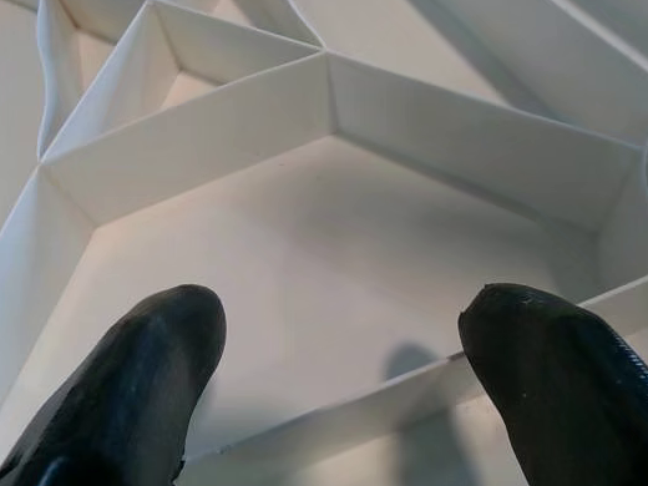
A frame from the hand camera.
[INFO] camera depth of pixel (x=381, y=477): 4.5 in
[INFO] pixel (x=585, y=259) observed depth: 5.7 in
[INFO] far object pixel (x=281, y=485) vs pixel (x=429, y=257): pixel (x=429, y=257)
[INFO] depth at pixel (x=461, y=100): 5.9 in
